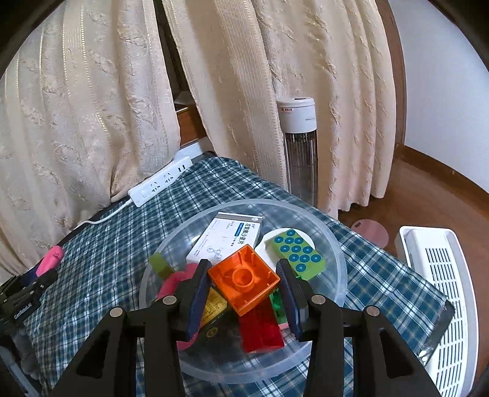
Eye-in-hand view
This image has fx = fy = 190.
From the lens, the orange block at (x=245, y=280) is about 0.105 metres away.
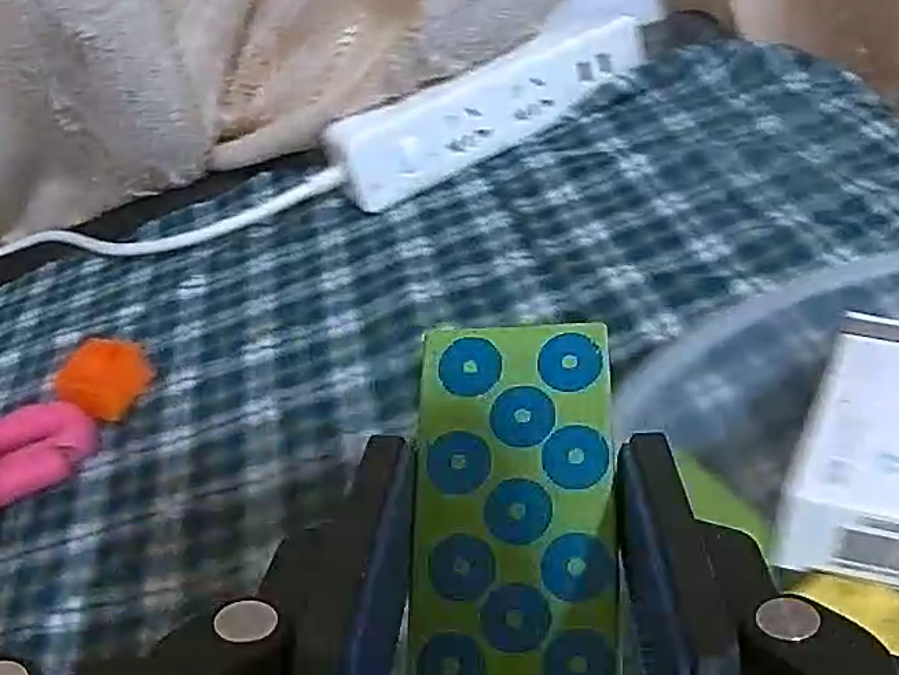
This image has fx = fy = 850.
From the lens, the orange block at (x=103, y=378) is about 0.321 metres away.
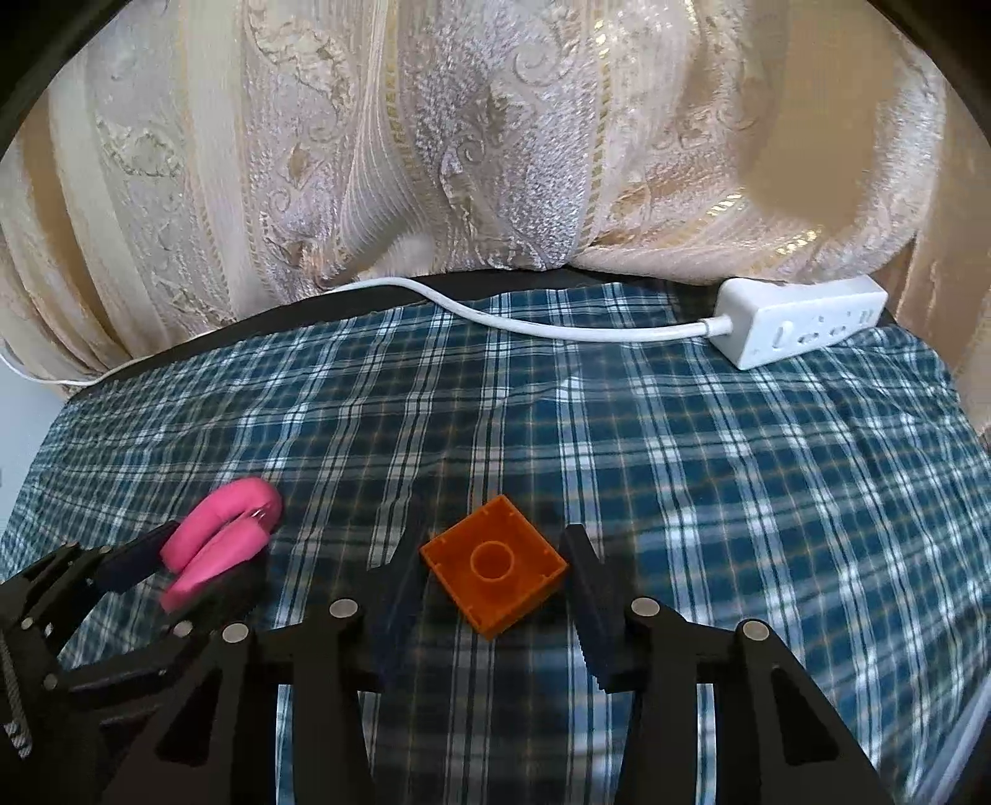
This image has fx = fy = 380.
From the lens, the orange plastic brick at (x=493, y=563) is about 0.106 metres away.
